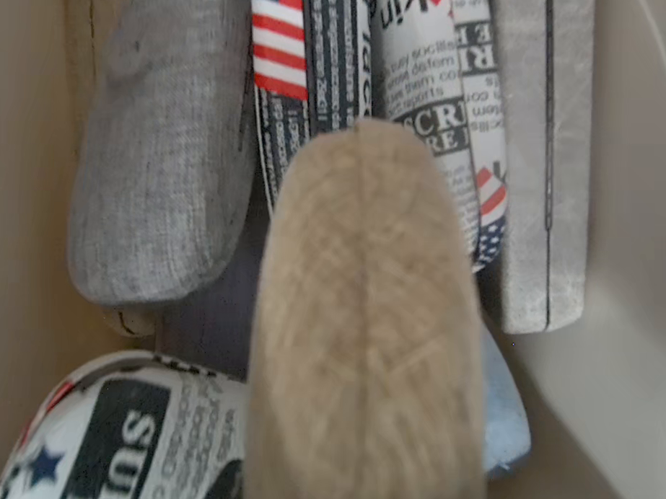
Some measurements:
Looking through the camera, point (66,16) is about 8 inches away.
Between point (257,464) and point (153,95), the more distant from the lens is point (153,95).
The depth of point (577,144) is 7 inches.
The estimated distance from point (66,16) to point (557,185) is 8 inches.
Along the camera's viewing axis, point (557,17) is 6 inches out.
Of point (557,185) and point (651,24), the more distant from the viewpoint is point (557,185).
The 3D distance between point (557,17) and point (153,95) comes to 5 inches.
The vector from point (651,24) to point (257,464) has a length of 6 inches.
